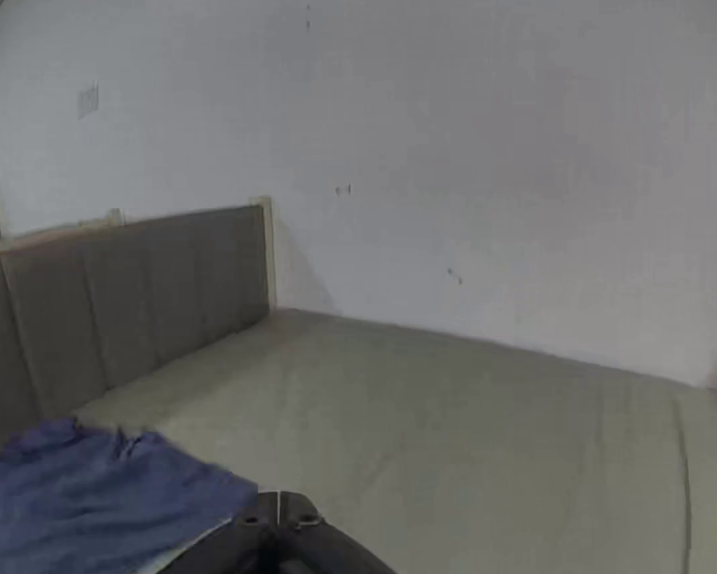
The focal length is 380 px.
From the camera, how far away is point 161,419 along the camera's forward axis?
0.589 m

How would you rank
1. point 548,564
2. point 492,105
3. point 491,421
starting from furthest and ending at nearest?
1. point 492,105
2. point 491,421
3. point 548,564

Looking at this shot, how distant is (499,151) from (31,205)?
2.908m

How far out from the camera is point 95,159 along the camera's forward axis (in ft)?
5.065

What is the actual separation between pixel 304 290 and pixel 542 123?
0.854 m

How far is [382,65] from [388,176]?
0.316 metres

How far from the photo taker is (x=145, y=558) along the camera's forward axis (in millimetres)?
304

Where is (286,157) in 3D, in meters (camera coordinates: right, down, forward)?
(-0.210, -0.410, 1.133)

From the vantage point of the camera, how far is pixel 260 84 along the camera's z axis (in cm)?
110.2

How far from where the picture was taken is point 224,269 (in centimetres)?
99.9

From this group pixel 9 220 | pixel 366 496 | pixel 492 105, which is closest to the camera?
pixel 366 496

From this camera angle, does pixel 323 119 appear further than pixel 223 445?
Yes

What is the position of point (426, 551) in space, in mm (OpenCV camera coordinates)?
(95, 300, 367)

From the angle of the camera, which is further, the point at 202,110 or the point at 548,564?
the point at 202,110

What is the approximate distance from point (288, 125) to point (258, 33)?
35.8 centimetres

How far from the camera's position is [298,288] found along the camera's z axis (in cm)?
122.8

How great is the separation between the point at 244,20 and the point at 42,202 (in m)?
1.952

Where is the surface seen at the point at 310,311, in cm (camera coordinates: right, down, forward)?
(-15.5, 7.8, 122.8)

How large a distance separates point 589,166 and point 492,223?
0.296 m

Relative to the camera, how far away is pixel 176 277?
83.7 cm

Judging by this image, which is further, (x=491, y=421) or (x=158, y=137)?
(x=158, y=137)

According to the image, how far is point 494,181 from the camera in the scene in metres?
0.918

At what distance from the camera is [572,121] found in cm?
79.9
